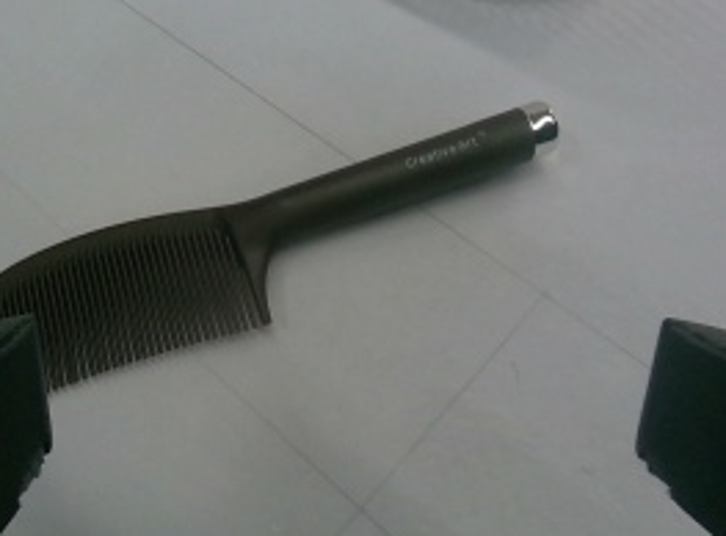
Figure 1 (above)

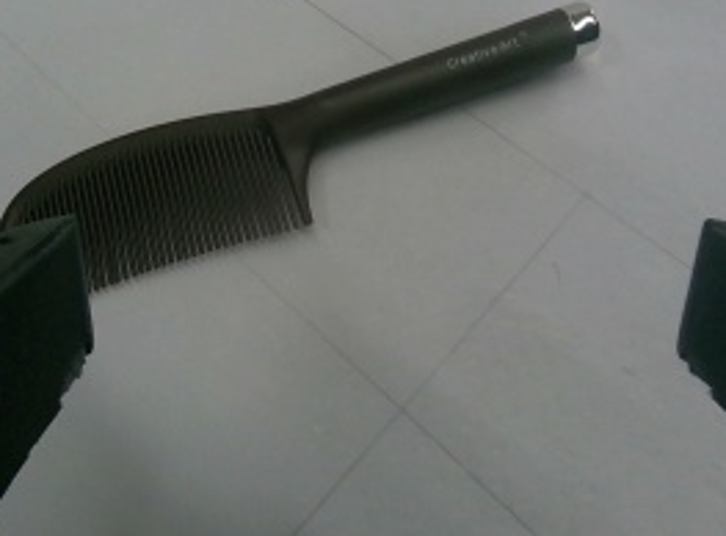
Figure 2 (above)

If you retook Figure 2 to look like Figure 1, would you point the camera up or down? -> up
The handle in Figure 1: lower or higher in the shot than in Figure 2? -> lower
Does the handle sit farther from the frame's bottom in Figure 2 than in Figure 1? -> yes
